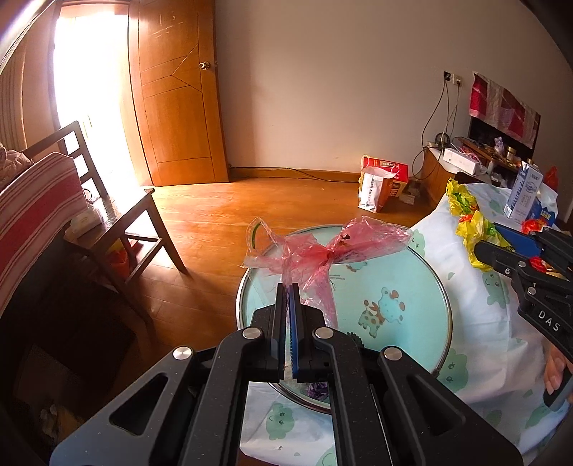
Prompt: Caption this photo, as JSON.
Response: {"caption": "A black gripper holding crumpled plastic over a round basin"}

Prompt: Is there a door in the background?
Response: Yes, a wooden one.

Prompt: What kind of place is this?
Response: It is an indoor room with a shiny brown floor and plain walls.

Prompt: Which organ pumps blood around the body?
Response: The heart pumps blood around the body.

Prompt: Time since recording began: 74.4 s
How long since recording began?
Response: It has been 74.4 s since recording began.

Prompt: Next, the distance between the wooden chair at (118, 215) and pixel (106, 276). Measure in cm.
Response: around 22.6 cm

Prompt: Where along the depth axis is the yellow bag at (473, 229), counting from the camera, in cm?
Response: around 13.7 cm

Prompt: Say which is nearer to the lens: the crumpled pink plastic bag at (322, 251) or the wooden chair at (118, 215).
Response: the crumpled pink plastic bag

